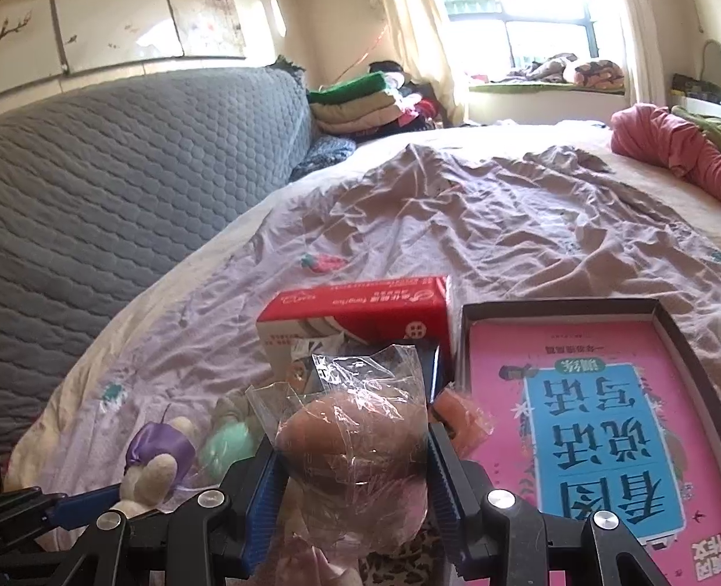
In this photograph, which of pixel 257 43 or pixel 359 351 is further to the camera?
pixel 257 43

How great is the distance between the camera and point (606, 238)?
1.362 feet

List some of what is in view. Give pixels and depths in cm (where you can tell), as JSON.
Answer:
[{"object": "pink book", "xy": [600, 439], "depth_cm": 21.0}, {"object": "clear plastic bag", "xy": [353, 445]}, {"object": "grey padded headboard", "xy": [77, 183], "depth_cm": 56.9}, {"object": "green ball", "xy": [228, 445]}]

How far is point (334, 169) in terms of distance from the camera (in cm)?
129.2

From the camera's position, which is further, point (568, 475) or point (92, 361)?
point (92, 361)

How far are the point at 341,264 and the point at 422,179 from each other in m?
0.315

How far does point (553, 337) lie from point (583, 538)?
0.965 ft

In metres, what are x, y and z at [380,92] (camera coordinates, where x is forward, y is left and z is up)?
(1.731, -0.107, 1.096)

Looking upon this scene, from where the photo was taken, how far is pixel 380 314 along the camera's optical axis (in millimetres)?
294

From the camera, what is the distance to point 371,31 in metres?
2.260

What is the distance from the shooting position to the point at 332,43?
7.830ft

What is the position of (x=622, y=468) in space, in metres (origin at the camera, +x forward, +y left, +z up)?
(0.184, -0.191, -0.119)

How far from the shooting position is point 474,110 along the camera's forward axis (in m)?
2.548

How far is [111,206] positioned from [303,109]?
1284 millimetres

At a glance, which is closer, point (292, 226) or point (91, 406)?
point (91, 406)

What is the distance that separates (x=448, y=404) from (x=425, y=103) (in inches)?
97.77

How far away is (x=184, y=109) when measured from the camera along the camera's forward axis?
917mm

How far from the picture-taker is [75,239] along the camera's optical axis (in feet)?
1.829
